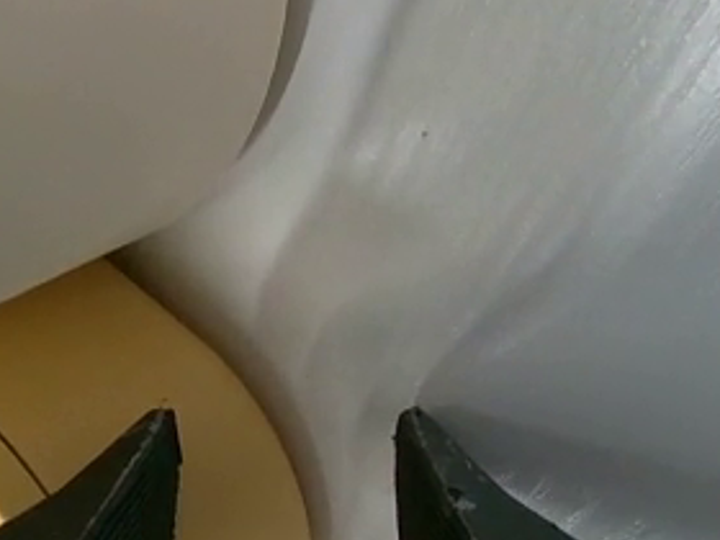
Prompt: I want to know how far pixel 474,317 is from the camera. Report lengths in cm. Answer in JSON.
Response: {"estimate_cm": 13.1}

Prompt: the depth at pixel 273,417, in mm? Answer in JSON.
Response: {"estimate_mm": 170}

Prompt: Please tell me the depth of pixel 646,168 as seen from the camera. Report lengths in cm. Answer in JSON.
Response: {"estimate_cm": 10.8}

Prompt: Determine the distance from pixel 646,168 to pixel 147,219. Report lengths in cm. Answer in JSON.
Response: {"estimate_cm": 6.7}

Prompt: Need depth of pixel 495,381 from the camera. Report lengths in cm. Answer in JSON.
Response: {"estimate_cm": 13.3}

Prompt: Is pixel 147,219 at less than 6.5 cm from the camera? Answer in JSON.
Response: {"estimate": false}

